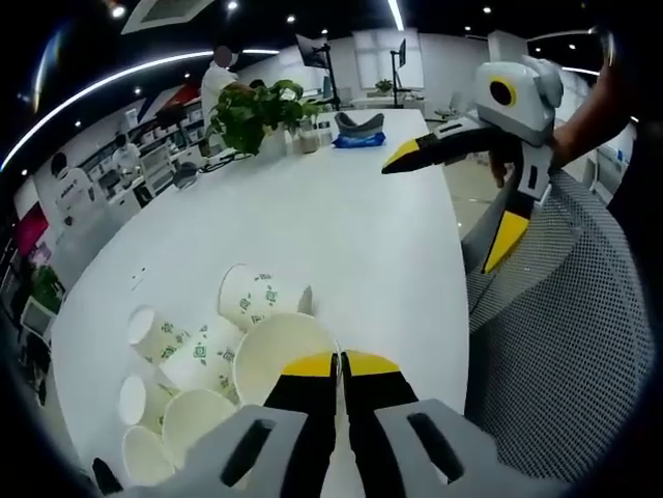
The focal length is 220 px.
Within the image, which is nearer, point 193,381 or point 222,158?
point 193,381

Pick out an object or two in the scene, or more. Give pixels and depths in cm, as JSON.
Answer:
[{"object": "paper cup", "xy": [278, 352], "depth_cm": 13.4}]

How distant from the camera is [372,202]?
15.58 inches

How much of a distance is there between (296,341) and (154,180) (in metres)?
3.03

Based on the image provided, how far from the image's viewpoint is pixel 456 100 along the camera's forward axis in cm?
355.7

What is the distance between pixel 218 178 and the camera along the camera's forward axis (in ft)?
2.30

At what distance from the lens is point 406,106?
250.2cm

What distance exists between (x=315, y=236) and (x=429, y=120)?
5.26 metres

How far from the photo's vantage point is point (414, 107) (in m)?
2.49

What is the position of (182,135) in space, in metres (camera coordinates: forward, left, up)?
(2.805, 2.750, 2.016)

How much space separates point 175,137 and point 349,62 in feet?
13.79

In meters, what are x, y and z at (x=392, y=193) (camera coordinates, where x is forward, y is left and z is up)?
(0.415, -0.109, 0.108)

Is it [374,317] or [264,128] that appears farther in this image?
[264,128]

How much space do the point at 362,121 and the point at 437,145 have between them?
109.4cm

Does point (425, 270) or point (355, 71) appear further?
point (355, 71)

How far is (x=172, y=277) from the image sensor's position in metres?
0.32

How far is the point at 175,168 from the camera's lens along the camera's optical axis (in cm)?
223.7

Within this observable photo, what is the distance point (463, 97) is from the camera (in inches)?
137.27
